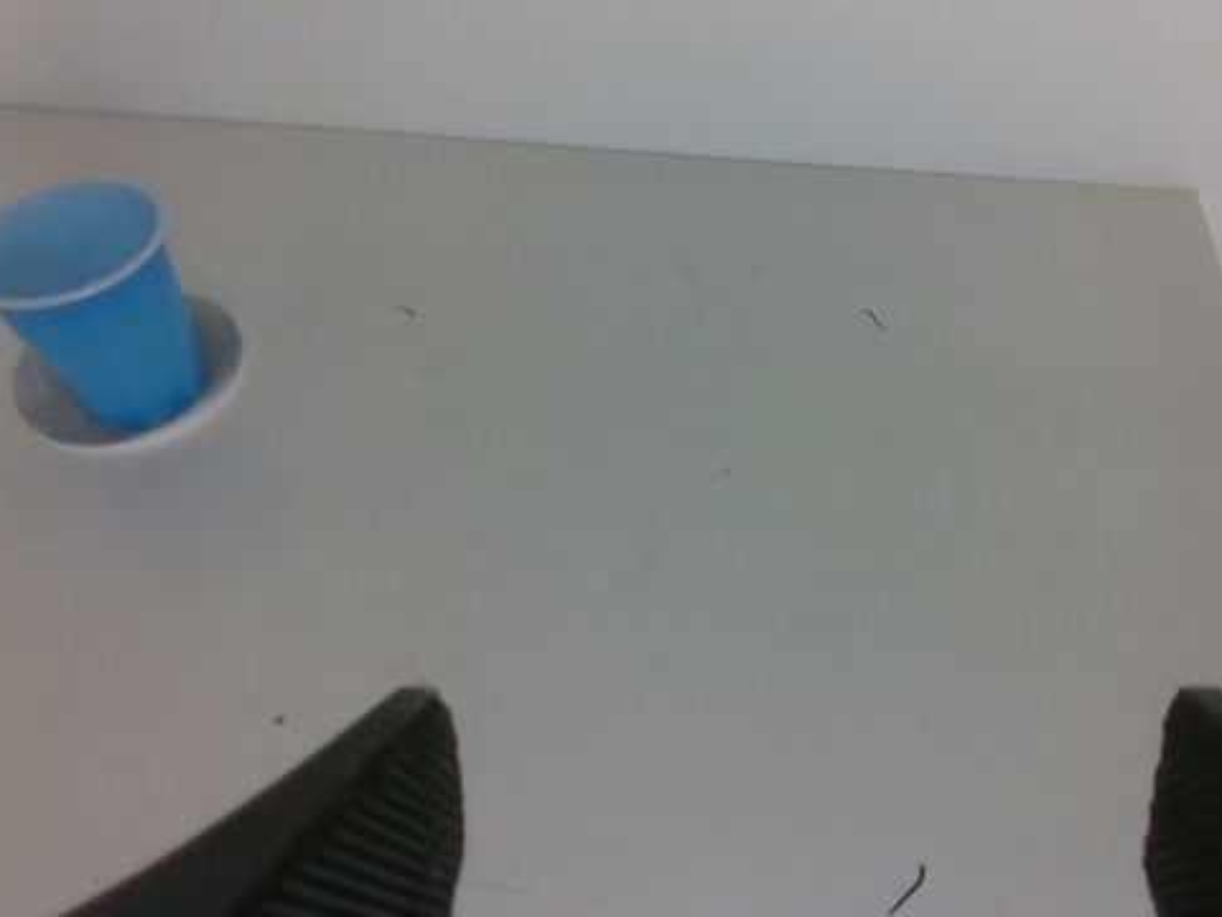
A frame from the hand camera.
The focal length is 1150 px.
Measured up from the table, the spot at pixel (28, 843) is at 0.0 cm.
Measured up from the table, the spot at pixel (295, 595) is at 0.0 cm.
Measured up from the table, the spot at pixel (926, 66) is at 5.7 cm.
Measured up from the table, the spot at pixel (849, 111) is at 3.1 cm.
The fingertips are 23.9 cm off the table.
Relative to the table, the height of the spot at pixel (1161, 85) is 5.4 cm.
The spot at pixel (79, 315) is 7.2 cm above the table.
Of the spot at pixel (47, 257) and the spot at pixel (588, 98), the spot at pixel (588, 98) is lower.
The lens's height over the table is 34.9 cm.
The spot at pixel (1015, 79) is 5.4 cm above the table.
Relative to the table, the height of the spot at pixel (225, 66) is 3.2 cm.
